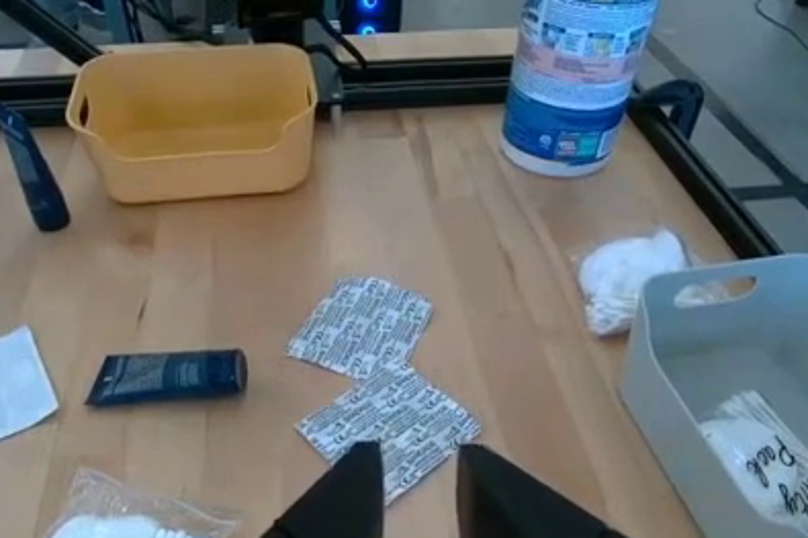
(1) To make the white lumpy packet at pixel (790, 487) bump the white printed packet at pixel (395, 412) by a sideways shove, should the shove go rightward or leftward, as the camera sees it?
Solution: Leftward
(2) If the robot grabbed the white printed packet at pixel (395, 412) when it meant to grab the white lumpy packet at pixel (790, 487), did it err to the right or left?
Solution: Left
